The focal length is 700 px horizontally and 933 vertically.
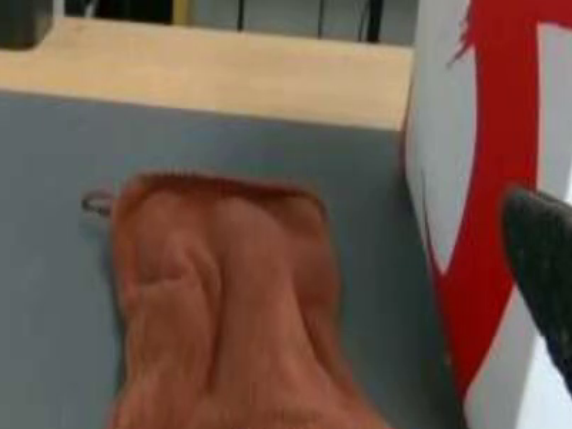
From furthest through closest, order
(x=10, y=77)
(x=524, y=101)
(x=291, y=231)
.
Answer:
(x=10, y=77)
(x=291, y=231)
(x=524, y=101)

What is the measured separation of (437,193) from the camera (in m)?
0.362

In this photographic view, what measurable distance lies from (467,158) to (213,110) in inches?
12.50

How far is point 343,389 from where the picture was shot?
0.280 meters

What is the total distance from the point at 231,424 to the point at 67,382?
0.093 metres

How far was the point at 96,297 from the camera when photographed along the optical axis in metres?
0.334

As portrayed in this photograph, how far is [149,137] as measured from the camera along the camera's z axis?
1.727 feet

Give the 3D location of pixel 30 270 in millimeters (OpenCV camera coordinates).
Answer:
(-132, 22, 346)

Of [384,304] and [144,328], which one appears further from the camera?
[384,304]

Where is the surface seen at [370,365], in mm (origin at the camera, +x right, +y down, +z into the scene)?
(35, 50, 326)

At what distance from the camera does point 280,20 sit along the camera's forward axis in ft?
8.957

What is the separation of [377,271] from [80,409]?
188 millimetres

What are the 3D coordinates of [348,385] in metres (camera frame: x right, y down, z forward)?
(0.023, 0.050, 0.287)

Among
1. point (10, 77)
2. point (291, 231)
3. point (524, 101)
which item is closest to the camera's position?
point (524, 101)

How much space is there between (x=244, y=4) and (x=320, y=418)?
256.4 cm

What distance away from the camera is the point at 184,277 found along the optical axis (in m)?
0.299

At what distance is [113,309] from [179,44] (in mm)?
482

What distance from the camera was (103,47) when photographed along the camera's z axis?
734mm

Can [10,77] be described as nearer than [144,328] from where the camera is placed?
No

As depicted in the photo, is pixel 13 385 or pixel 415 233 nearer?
pixel 13 385

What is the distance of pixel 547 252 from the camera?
12.2cm

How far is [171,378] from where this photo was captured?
0.249 metres

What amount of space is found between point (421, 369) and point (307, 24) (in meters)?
2.473
